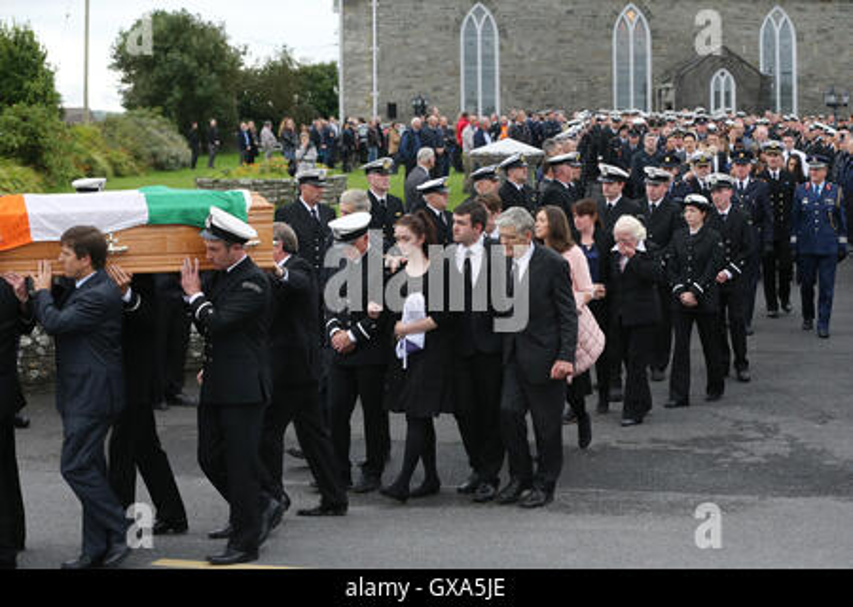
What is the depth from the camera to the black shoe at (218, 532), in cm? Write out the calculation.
Opposite edges: (208, 538), (232, 528)
Actual size across the view ~ 16.5 cm
Apparent size = sqrt((232 - 208)**2 + (538 - 528)**2) = 26 px
Focal length ~ 1280 px
Distance from the camera = focal length * actual size / apparent size = 1280 * 16.5 / 26 = 812.3 cm
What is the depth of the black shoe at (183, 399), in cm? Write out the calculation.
Opposite edges: (166, 400), (196, 400)
Actual size across the view ~ 30.7 cm
Apparent size = 196 - 166 = 30 px
Distance from the camera = focal length * actual size / apparent size = 1280 * 30.7 / 30 = 1309.9 cm
